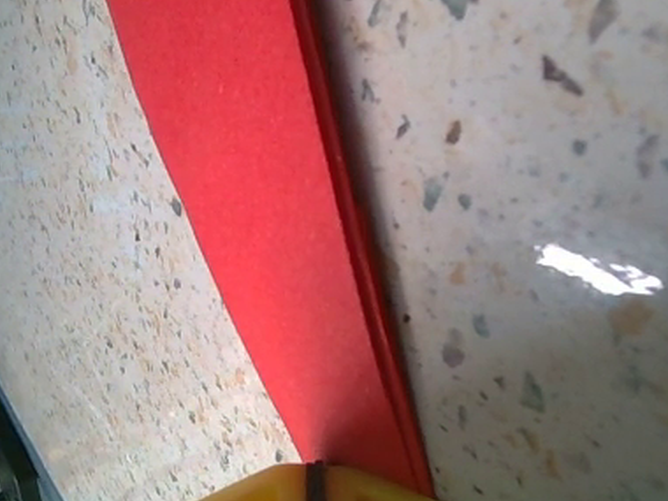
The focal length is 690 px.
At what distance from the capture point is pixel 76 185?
161mm

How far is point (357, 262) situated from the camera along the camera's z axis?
3.04 inches

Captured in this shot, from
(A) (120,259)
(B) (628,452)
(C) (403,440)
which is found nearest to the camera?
(B) (628,452)

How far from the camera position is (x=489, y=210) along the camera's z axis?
63mm

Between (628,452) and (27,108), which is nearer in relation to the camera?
(628,452)

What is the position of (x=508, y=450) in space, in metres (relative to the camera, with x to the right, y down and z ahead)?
(0.017, 0.020, 0.069)

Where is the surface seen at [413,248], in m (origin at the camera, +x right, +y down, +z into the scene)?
(0.008, 0.000, 0.072)

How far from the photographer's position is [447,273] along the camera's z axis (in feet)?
0.226

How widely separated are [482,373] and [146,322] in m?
0.095

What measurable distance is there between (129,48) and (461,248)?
0.070m

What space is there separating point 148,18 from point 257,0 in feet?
0.102

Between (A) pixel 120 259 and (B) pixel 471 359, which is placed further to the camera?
(A) pixel 120 259

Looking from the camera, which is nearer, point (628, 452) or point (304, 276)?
point (628, 452)

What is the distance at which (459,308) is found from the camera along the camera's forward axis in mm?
69

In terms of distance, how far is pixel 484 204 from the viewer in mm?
63

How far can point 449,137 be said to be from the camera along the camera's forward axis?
0.210 ft

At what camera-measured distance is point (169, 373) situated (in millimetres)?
143

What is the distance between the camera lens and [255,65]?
81 mm

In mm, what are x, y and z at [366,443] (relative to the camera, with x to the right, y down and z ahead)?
(4, 24, 86)

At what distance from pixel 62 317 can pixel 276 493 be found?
14.9 centimetres

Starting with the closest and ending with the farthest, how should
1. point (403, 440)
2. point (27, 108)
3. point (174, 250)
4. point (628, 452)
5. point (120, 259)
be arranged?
point (628, 452) < point (403, 440) < point (174, 250) < point (120, 259) < point (27, 108)

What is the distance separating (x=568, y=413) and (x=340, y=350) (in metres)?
0.031

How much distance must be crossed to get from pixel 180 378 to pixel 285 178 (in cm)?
7.0
